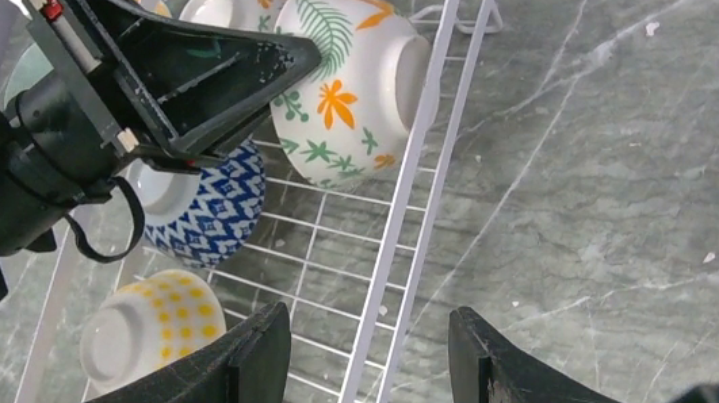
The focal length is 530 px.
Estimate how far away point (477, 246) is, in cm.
37.4
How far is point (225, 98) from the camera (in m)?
0.259
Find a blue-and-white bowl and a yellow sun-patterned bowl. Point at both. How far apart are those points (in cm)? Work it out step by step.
Blue-and-white bowl: at (199, 215), depth ≈ 37.6 cm
Yellow sun-patterned bowl: at (164, 317), depth ≈ 36.9 cm
Offset in the image plane ≈ 7.4 cm
Depth offset = 37.6 − 36.9 = 0.7 cm
Total distance = √(offset in the image plane² + depth offset²) = √(7.4² + 0.7²) = 7.4 cm
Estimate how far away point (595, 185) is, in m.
0.348
